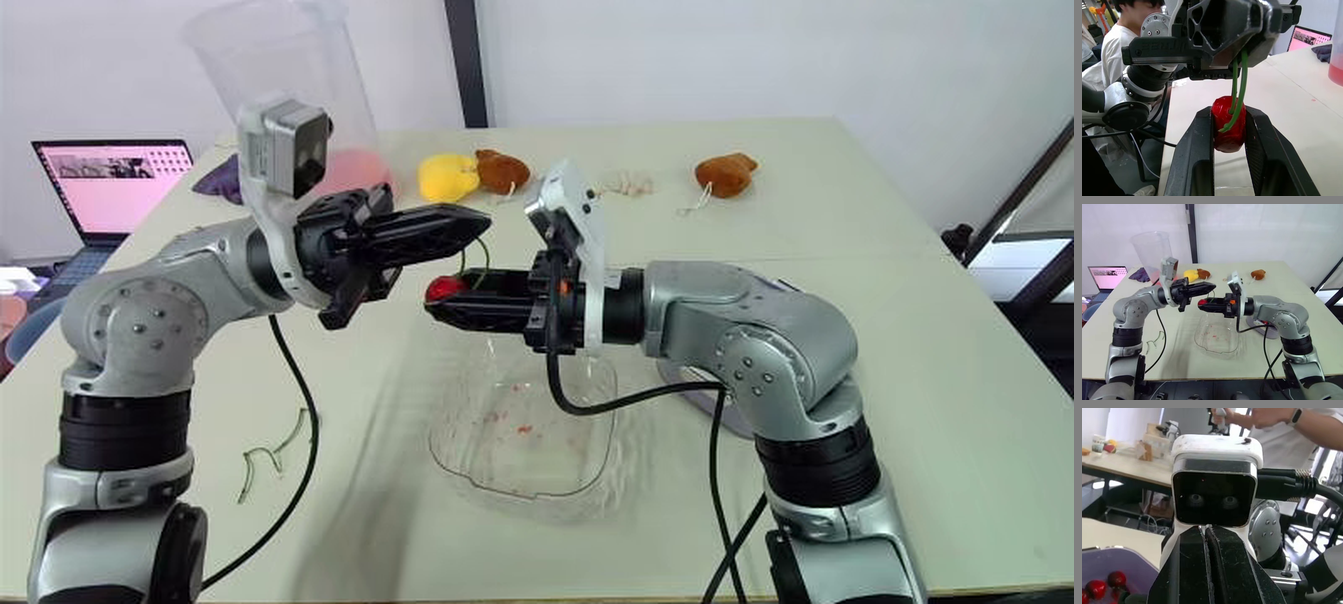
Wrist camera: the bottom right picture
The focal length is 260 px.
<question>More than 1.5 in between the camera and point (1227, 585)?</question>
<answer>yep</answer>
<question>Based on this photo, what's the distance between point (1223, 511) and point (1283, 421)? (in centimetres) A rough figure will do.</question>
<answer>~83 cm</answer>
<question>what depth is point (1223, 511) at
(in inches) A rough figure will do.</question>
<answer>~6 in</answer>
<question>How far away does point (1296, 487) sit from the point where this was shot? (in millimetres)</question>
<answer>~144 mm</answer>
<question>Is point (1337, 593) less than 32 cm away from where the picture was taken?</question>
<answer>yep</answer>
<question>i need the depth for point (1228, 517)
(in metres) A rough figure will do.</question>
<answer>~0.14 m</answer>
